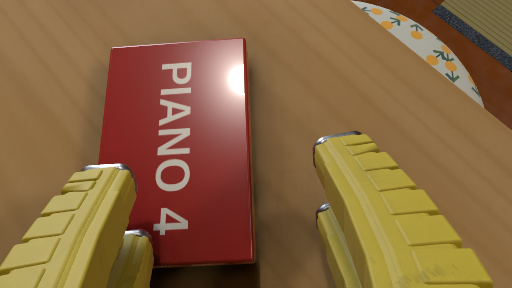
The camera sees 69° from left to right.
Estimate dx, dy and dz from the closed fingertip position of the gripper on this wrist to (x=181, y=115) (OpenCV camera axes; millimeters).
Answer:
(-25, -37, 31)

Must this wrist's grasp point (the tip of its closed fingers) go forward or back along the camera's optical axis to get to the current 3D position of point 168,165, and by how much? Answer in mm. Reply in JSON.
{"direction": "forward", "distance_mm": 23}

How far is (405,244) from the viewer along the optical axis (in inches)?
3.30

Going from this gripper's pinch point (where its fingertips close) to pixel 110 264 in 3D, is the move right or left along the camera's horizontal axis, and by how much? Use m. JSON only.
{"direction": "left", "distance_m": 0.031}

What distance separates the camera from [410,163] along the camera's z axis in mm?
178

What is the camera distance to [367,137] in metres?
0.132

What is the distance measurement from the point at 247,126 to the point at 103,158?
0.221 feet

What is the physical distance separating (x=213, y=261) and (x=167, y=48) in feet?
0.351

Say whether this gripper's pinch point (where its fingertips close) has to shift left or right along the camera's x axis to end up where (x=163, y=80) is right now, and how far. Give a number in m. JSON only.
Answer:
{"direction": "left", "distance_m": 0.035}

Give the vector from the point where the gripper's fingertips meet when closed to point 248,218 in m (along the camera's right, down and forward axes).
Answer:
(0.007, 0.008, 0.013)

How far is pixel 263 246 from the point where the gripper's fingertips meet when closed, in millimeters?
36

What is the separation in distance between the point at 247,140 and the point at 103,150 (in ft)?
0.219

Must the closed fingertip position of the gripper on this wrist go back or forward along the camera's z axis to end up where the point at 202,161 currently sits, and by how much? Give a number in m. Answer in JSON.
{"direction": "forward", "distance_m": 0.023}

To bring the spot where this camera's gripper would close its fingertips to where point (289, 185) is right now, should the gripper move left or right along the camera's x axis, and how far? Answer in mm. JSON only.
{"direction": "right", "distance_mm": 26}

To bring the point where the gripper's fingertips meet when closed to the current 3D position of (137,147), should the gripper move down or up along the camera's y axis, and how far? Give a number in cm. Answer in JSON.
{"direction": "up", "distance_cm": 2.2}

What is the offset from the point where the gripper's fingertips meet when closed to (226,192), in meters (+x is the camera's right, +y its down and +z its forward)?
(-0.003, -0.003, 0.017)

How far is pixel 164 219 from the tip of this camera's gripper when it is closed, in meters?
0.034

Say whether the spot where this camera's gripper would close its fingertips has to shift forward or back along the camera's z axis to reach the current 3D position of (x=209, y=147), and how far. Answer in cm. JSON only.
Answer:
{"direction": "forward", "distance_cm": 2.5}

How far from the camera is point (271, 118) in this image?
0.626 feet

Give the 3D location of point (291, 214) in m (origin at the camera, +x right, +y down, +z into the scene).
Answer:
(0.016, 0.033, 0.173)
